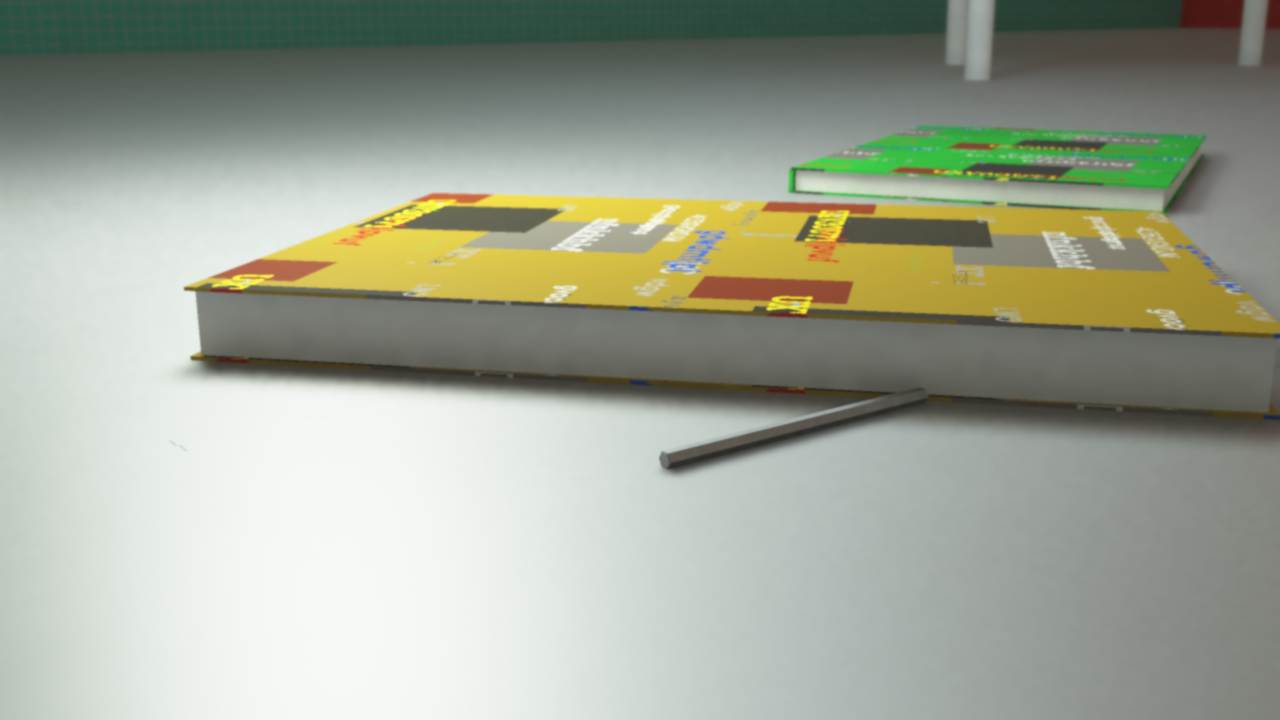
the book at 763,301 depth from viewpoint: 29cm
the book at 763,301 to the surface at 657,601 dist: 12cm
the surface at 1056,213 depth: 42cm
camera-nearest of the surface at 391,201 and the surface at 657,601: the surface at 657,601
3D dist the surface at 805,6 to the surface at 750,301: 324cm
